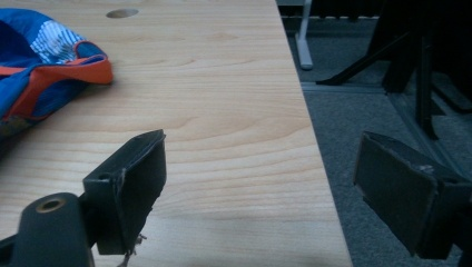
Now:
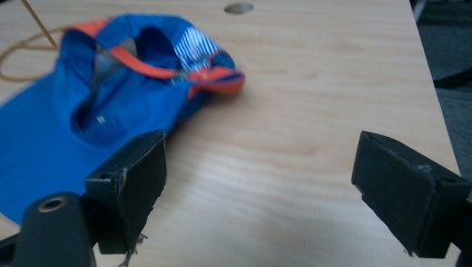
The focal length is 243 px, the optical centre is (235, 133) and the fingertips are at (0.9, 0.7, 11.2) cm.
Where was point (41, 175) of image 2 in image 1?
out of view
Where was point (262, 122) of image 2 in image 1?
[135, 107]
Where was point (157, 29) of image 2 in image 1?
[5, 24]
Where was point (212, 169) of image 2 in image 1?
[72, 159]
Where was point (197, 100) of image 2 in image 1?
[61, 95]
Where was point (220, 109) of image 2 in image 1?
[90, 101]
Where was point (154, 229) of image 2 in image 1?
out of view
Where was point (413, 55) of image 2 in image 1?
[278, 37]
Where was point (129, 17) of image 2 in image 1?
out of view
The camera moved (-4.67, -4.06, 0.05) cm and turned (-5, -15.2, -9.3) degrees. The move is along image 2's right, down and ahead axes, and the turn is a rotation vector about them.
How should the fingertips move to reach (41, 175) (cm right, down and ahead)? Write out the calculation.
In image 1: out of view, so can't triangulate
Estimated depth ~ 19.6 cm
Right of the camera ~ -15.8 cm
Down from the camera ~ 3.4 cm
Offset = (right, down, depth) - fingertips = (-15.8, 3.4, 19.6) - (0.9, 0.7, 11.2) = (-16.7, 2.7, 8.4) cm
Between the fingers? no
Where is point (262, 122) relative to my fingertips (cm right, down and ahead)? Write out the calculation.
In image 1: (135, 107)
Lens distortion: small
With the camera's turn undone = (135, 107) rotated by (5, 15.2, 9.3) degrees = (210, 78)
Shift in x = 210 - 262 = -52 px
Pixels from centre = 210 - 235 = -25 px
Depth = (focal length * move right - pixels from centre * move ahead) / shift = (243 * (-4.67) - (-25) * 0.05) / (-52) = (-1134.81 - (-1.25)) / (-52) = -1133.56 / (-52) = 21.8 cm
Right of the camera = (x - centre x) * depth / focal length = (262 - 235) * 21.8 / 243 = 2.4 cm
Down from the camera = (y - centre y) * depth / focal length = (122 - 133) * 21.8 / 243 = -1.0 cm
Offset = (right, down, depth) - fingertips = (2.4, -1.0, 21.8) - (0.9, 0.7, 11.2) = (1.5, -1.7, 10.6) cm
Between the fingers? no
